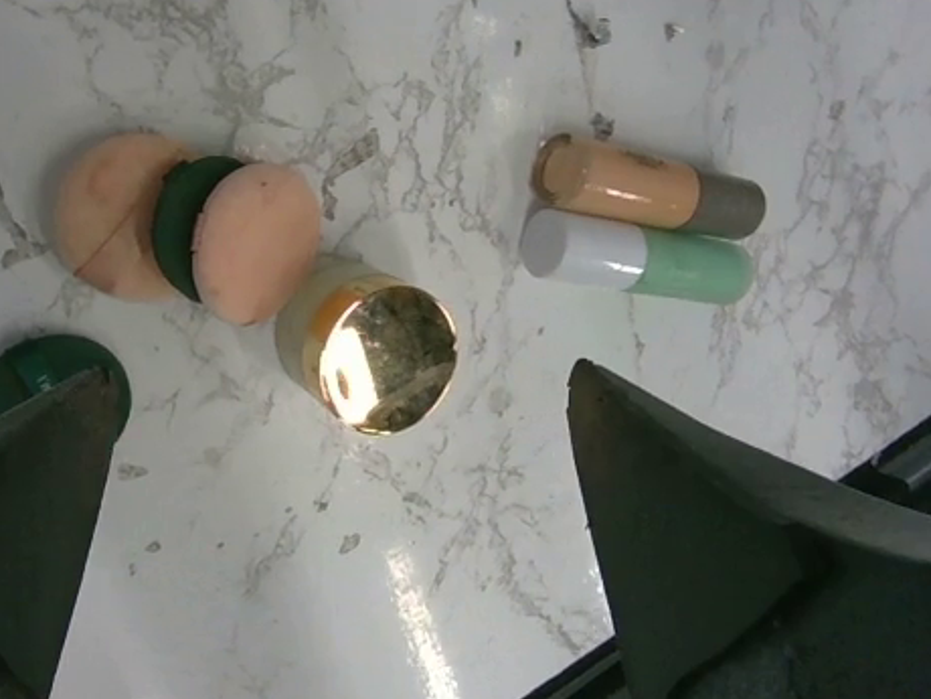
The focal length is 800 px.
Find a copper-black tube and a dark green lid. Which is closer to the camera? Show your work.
Copper-black tube: at (640, 183), depth ~ 33.4 cm
Dark green lid: at (181, 223), depth ~ 26.1 cm
Depths: 26.1 < 33.4
Closer: dark green lid
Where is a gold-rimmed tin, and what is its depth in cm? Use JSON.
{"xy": [387, 359], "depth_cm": 28.1}
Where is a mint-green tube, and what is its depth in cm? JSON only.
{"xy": [640, 258], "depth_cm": 34.3}
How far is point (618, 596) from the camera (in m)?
0.12
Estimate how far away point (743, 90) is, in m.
0.39
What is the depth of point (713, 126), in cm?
38.6
